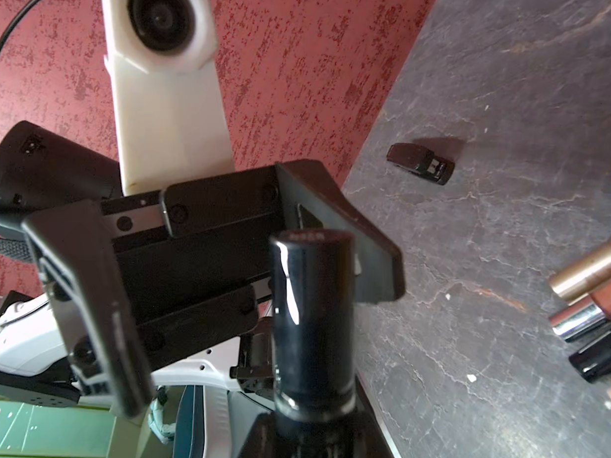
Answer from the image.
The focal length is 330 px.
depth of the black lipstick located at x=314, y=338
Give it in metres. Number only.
0.076
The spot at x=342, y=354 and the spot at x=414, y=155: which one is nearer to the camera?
spot at x=342, y=354
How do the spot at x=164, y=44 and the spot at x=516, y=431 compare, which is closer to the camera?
spot at x=164, y=44
